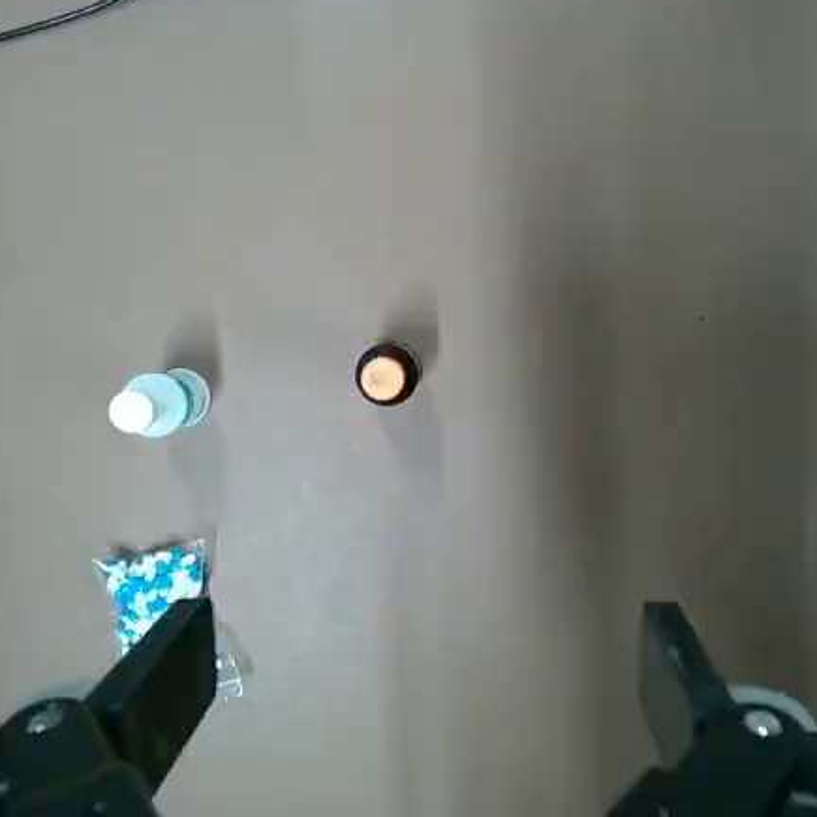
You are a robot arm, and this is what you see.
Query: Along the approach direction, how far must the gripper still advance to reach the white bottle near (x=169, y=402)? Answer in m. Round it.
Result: 0.36
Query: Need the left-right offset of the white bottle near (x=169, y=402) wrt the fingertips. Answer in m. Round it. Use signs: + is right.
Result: -0.21
